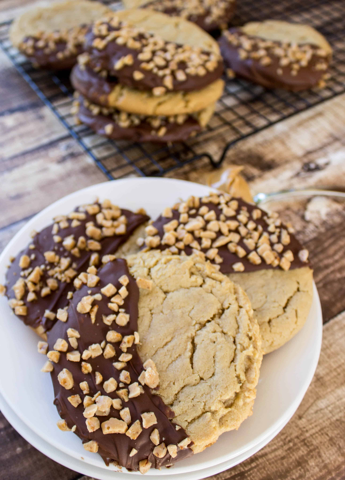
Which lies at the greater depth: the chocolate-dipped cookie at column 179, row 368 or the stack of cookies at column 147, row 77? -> the stack of cookies
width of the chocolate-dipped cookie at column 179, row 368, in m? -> 0.084 m
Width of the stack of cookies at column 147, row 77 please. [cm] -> 9.4 cm
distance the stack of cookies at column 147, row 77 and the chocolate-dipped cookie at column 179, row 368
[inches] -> 7.5 in
